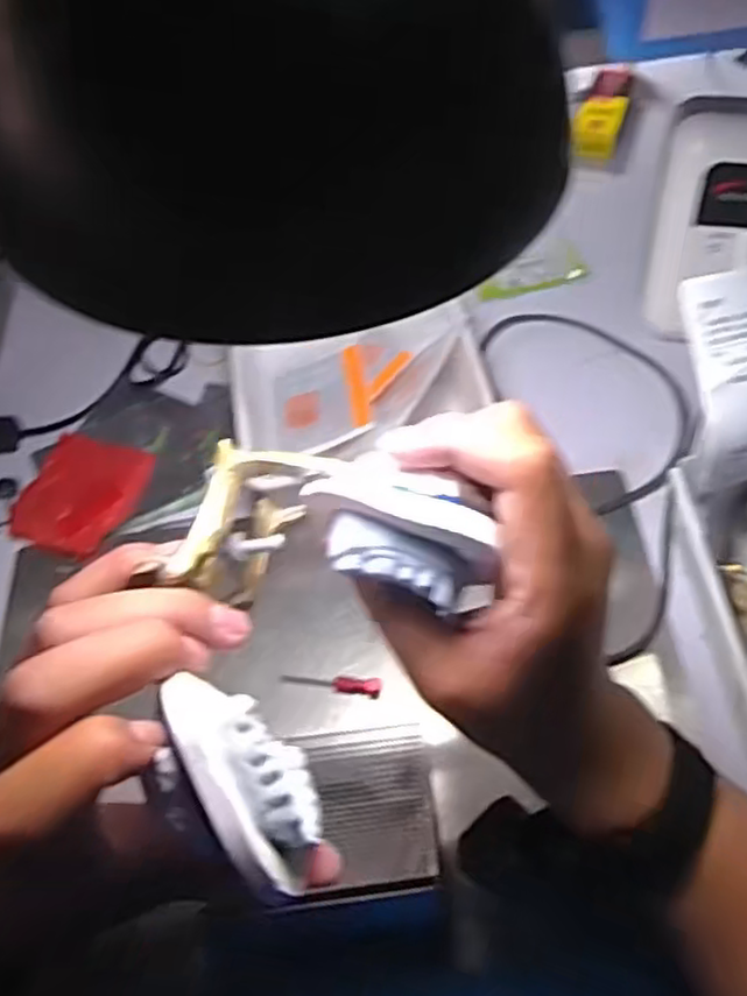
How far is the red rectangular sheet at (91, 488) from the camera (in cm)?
53.6
